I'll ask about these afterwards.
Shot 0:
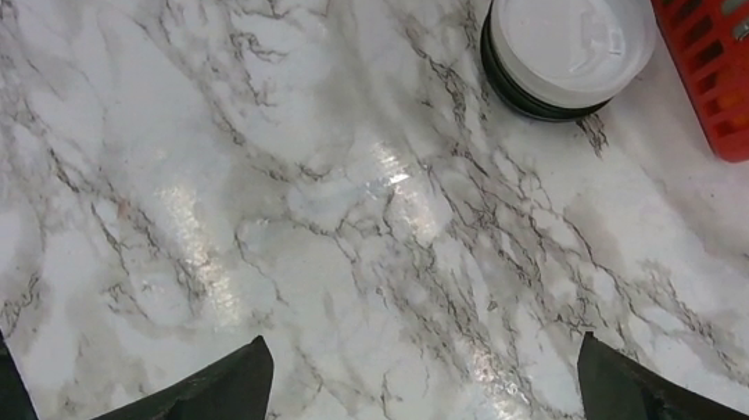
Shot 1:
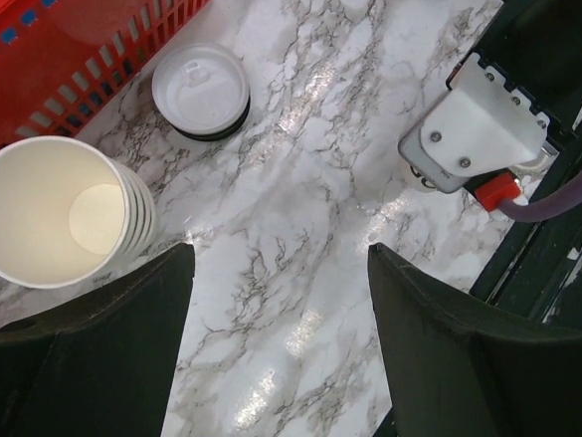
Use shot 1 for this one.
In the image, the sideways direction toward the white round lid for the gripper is left.
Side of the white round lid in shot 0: right.
